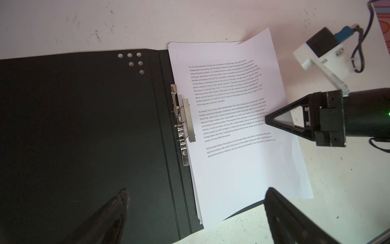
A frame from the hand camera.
Work out whether the open folder @ (84, 126) or point (303, 172) is the more distant one. Format: JSON
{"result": "point (303, 172)"}
what is distance of point (88, 64) to the camera
Give it in cm. Format: JSON
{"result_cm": 22.3}
Depth estimate for point (106, 67), please. Give it in cm. Format: JSON
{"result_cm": 22.8}
Estimate depth: point (129, 30). Give it in cm. Format: JSON
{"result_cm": 24.9}
the camera and point (78, 108) more than 50 cm apart? Format: JSON
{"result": false}
how far away is point (62, 103) from the camera in this shot
Give it in cm. Format: JSON
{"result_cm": 20.8}
distance from point (62, 103) to point (129, 30)? Give it in cm. Format: JSON
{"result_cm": 15.9}
distance from the open folder @ (84, 126) to point (94, 80)? Give it in cm. Format: JSON
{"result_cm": 7.1}
